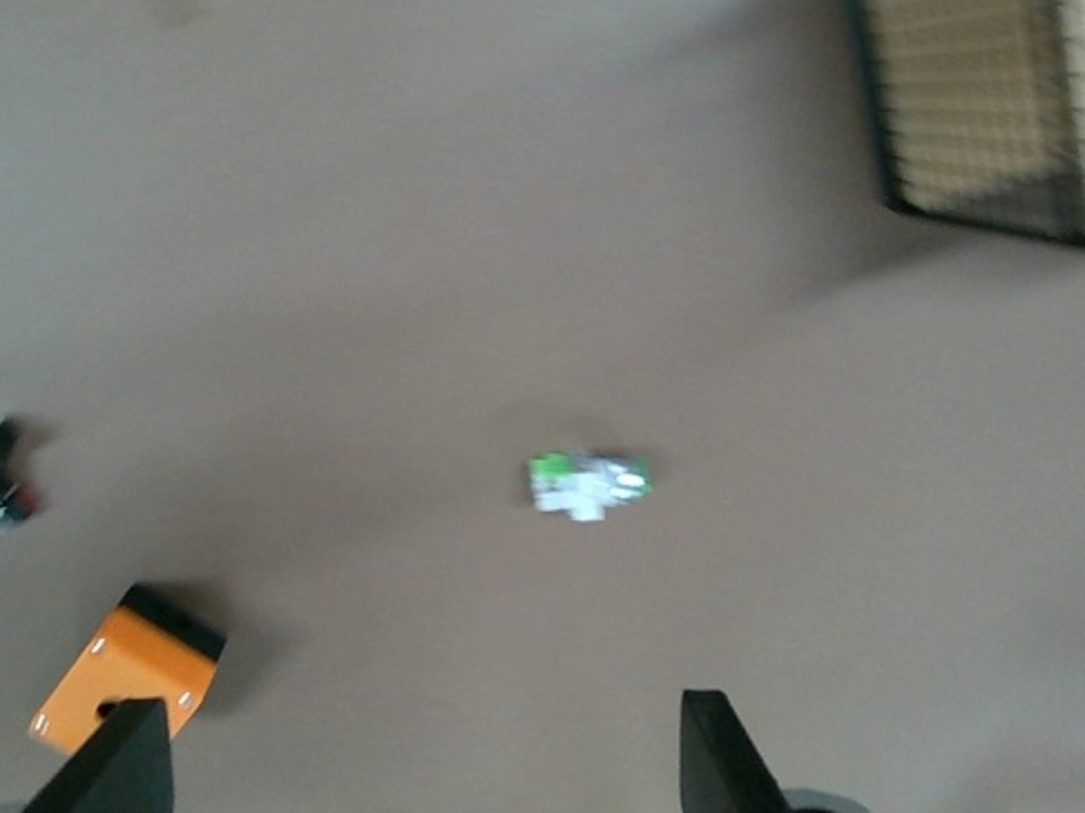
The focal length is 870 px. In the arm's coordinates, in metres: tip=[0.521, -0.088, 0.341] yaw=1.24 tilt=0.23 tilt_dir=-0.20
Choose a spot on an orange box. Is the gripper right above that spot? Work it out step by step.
Orange box: pixel (148, 651)
Spot straight below the gripper: (446, 306)
Gap right in the image ≈ -0.180 m
Gap up in the image ≈ -0.189 m
Image right, in the arm's axes = (cos(yaw), sin(yaw)) = (cos(1.24), sin(1.24)) = (0.325, 0.946)
Image up, in the arm's axes = (-sin(yaw), cos(yaw)) = (-0.946, 0.325)
Move = gap right × image right + gap up × image up = -0.180 × (0.325, 0.946) + (-0.189) × (-0.946, 0.325) = (0.120, -0.232) m
New position = tip + move = (0.521, -0.088) + (0.120, -0.232) = (0.641, -0.320) m
Distance to move = √(0.120² + (-0.232)²) = 0.261 m
Lined up (within 0.02 m)? 0.261 ≥ 0.02, so no
